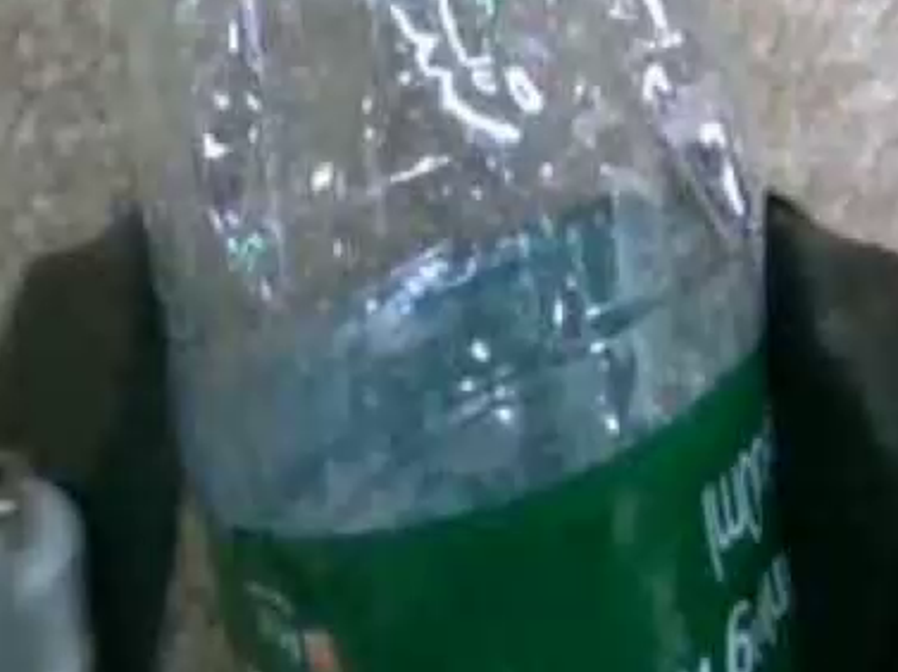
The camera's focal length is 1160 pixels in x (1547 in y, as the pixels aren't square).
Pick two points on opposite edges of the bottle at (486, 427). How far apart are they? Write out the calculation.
True span ~ 5.5 cm
Opposite edges: (186, 473), (766, 386)
Apparent span = sqrt((766 - 186)**2 + (473 - 386)**2) = 586 px
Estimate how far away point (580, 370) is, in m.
0.099
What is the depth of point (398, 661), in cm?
10.2
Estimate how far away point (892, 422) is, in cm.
9.3
